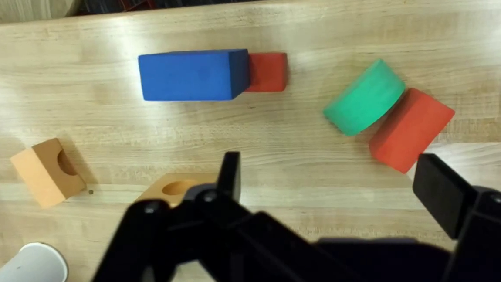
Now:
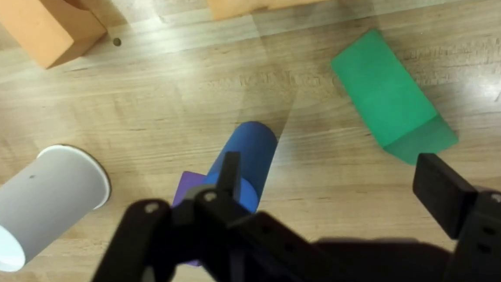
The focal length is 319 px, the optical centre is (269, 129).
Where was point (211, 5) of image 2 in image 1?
hidden
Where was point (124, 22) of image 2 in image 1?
[97, 183]
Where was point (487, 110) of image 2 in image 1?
hidden
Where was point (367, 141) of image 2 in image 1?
hidden
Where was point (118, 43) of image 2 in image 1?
[91, 192]
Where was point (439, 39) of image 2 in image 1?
hidden
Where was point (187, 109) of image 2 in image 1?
hidden
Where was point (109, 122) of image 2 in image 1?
[76, 234]
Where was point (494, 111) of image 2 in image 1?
hidden
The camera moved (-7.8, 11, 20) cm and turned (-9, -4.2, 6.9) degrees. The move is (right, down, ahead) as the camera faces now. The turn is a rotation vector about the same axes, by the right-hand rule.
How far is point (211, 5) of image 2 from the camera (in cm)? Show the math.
In image 1: hidden, so can't triangulate
Estimated depth ≈ 15.2 cm
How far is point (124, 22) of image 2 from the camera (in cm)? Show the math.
In image 1: (97, 183)
Lens distortion: small
Without the rotation = (97, 183) rotated by (9, 4.2, -6.9) degrees = (133, 149)
Disparity in y = 149 - 22 = 127 px
Pixels from centre = 149 - 129 = 20 px
Depth = (focal length * move down - pixels from centre * move ahead) / disparity = (319 * 11 - 20 * 20) / 127 = (3509 - 400) / 127 = 3109 / 127 = 24.5 cm
